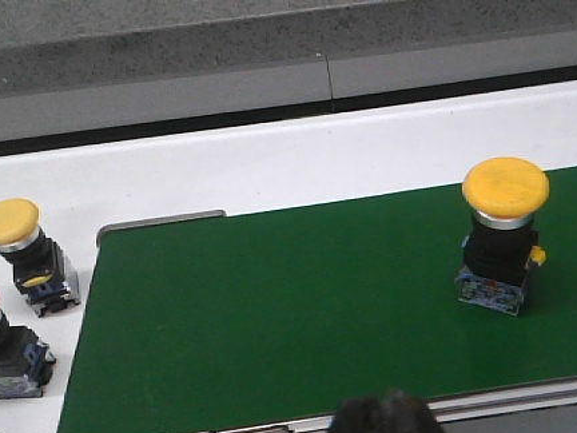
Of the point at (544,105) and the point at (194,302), the point at (194,302) is higher.
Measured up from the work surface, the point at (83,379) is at 6.8 centimeters.
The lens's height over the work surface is 33.6 centimeters.
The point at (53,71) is 7.0 centimeters above the work surface.
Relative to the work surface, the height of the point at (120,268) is 6.8 centimeters.
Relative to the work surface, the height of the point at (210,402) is 6.8 centimeters.
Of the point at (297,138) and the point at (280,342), the point at (297,138) is lower.
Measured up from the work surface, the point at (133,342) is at 6.7 centimeters.
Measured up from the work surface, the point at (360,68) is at 3.7 centimeters.
